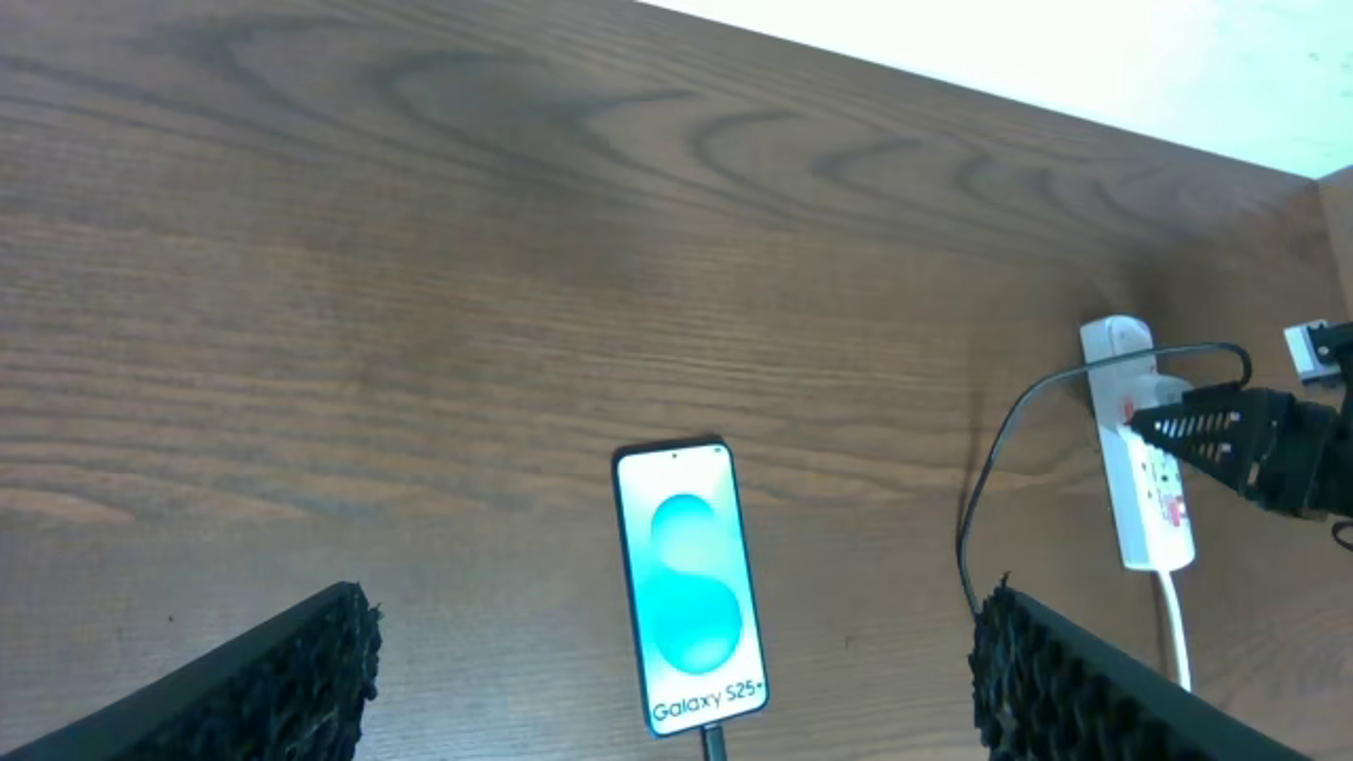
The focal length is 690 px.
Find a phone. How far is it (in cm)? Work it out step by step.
Position in the image: (683, 537)
Edge pixels: (629, 594), (749, 577)
Size in pixels = sqrt((749 - 629)**2 + (594 - 577)**2) = 121 px
Physical size ~ 7.3 cm
Depth = focal length * physical size / size in pixels = 690 * 7.3 / 121 = 41.6 cm
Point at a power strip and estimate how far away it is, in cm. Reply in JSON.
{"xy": [1129, 390], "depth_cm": 53.4}
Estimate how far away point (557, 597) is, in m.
0.375
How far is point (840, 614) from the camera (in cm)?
44.0
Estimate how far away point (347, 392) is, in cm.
35.8
